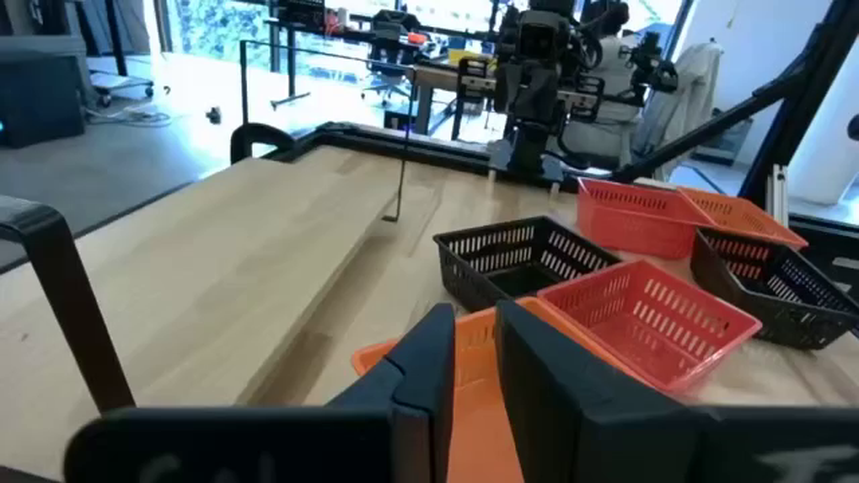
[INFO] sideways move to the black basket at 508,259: 7.2cm to the right
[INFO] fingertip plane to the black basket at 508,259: 35.9cm
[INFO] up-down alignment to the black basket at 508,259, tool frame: 12.6cm down
